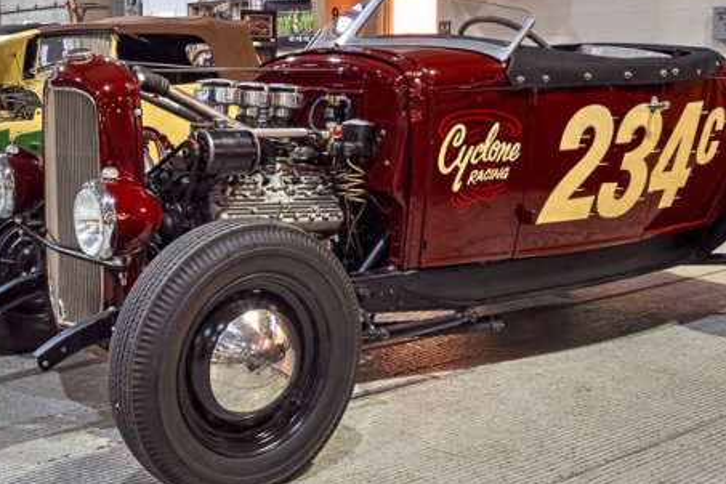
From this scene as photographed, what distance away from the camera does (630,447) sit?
2.79m

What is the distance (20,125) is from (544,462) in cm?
371

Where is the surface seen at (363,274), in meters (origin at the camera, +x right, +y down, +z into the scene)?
(0.00, 0.10, 2.97)

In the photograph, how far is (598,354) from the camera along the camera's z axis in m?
3.67

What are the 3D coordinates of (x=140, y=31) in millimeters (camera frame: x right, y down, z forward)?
(-1357, -1286, 5424)

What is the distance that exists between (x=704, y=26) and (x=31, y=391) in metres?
6.88

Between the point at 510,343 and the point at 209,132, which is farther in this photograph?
the point at 510,343

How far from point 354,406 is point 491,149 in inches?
38.1

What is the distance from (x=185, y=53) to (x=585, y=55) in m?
2.97

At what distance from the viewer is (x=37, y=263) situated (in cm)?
321

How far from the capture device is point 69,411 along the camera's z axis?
2.93 m

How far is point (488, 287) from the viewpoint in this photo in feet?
10.8

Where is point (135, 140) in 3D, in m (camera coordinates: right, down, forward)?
(-0.65, -0.29, 2.57)

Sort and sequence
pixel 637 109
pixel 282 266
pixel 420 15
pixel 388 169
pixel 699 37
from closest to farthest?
pixel 282 266, pixel 388 169, pixel 637 109, pixel 699 37, pixel 420 15

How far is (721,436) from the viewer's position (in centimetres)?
290

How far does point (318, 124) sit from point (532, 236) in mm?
872

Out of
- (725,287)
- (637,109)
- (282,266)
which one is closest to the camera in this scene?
(282,266)

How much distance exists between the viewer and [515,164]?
3228 mm

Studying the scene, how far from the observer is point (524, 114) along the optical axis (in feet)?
10.5

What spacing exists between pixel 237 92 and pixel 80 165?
23.9 inches

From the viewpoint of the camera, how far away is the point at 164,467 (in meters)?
2.20

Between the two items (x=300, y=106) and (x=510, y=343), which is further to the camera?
(x=510, y=343)

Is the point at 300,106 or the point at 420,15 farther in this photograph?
the point at 420,15
